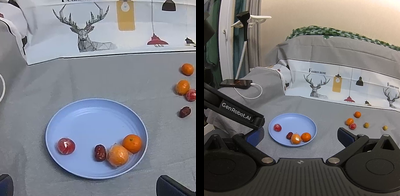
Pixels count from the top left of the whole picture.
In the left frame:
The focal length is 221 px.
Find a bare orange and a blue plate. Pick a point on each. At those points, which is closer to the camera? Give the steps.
Bare orange: at (132, 143), depth ≈ 40.3 cm
Blue plate: at (96, 115), depth ≈ 48.1 cm
Compare the depths: 40.3 < 48.1
Closer to the camera: bare orange
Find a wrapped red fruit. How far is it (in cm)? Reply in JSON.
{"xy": [66, 146], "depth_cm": 40.4}
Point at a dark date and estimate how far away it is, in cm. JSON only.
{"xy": [100, 153], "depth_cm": 40.3}
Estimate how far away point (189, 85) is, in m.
0.53
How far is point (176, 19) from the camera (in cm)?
70.6
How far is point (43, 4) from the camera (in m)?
0.63
